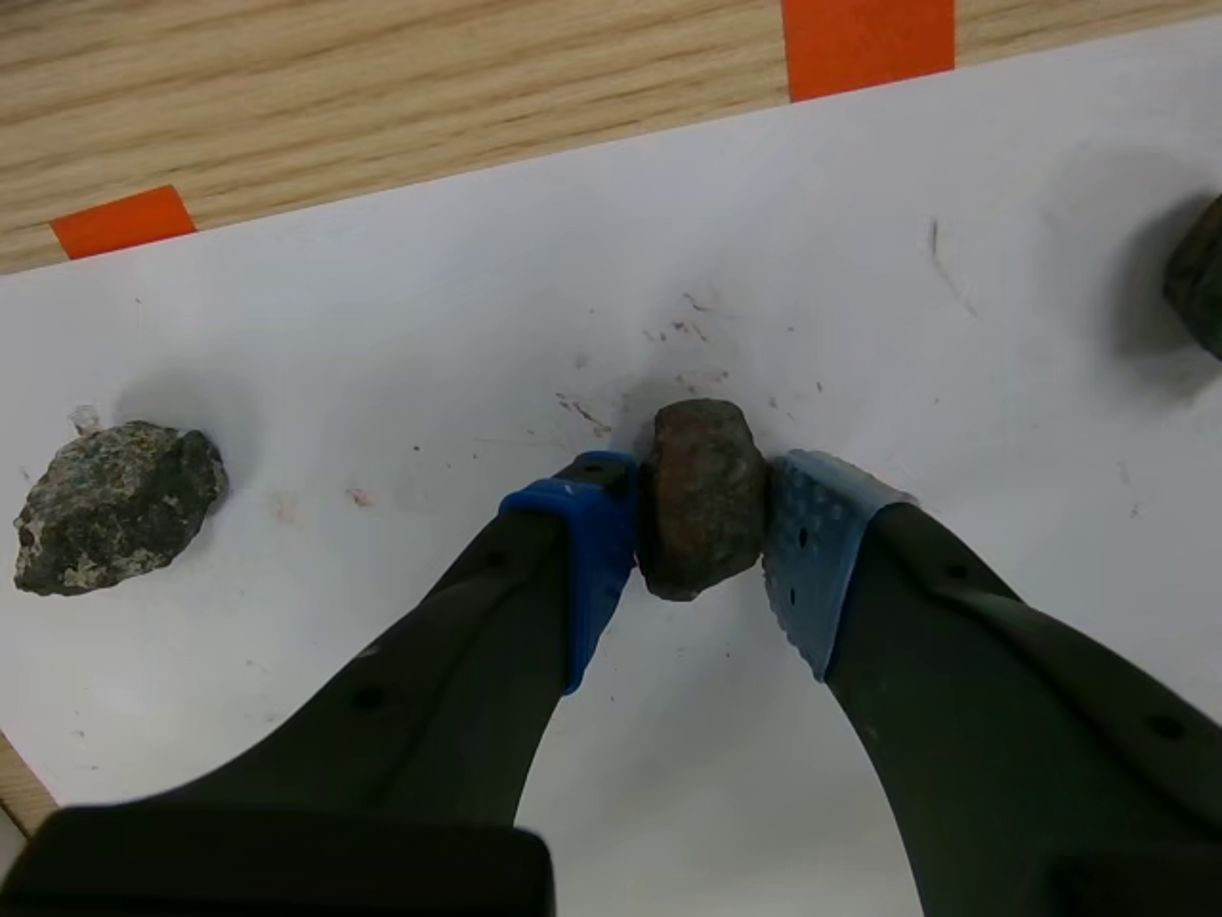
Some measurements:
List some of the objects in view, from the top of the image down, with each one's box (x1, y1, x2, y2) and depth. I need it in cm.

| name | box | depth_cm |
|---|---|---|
| white paper sheet | [0, 19, 1222, 915] | 10.4 |
| orange tape | [50, 185, 197, 260] | 10.2 |
| dark gray rock | [640, 399, 769, 602] | 11.6 |
| dark gray rock | [15, 420, 227, 596] | 10.2 |

